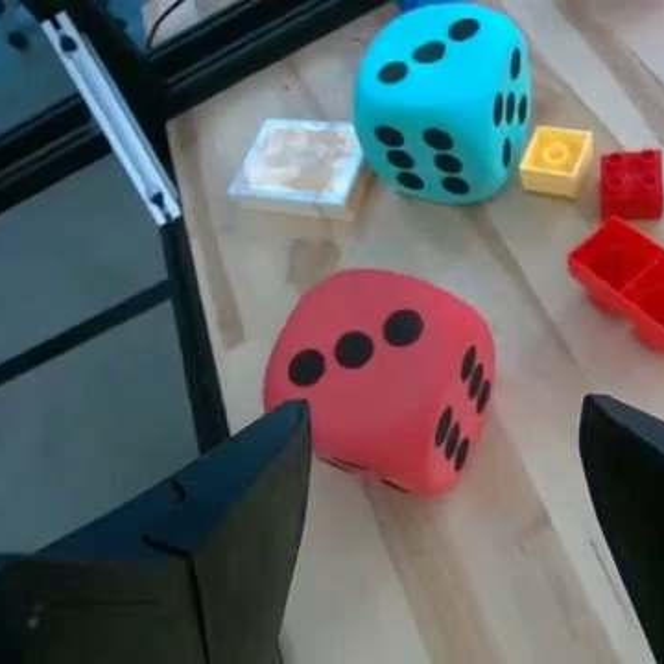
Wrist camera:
What's the depth to the red-pink die? A rough figure will do.
9 inches from the camera.

Horizontal alignment with the red-pink die requires moving which way, left or right?
The red-pink die? left.

